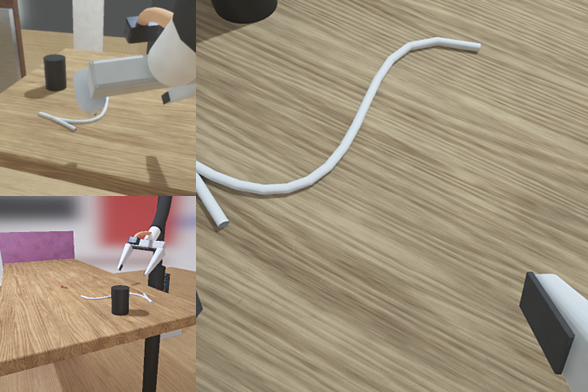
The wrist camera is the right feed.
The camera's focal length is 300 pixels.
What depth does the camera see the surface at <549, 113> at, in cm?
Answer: The range from the camera to the surface at <549, 113> is 21.0 cm.
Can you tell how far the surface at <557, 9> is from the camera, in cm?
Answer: The distance between the lens and the surface at <557, 9> is 25.6 cm.
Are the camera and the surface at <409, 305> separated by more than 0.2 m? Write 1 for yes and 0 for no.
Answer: 0
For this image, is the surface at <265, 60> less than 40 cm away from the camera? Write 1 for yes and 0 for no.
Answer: 1
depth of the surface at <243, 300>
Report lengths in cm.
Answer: In this image, the depth of the surface at <243, 300> is roughly 14.7 cm.
